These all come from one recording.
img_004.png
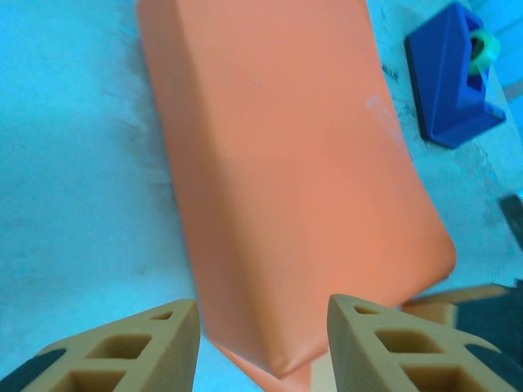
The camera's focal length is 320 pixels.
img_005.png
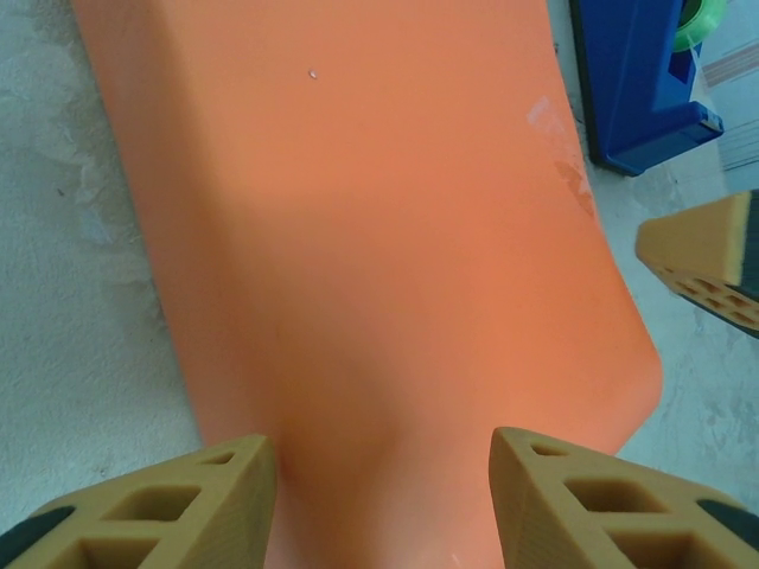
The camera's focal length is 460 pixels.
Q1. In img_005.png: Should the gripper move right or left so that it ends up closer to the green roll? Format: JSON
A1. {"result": "right"}

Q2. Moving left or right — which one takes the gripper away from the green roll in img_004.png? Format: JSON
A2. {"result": "left"}

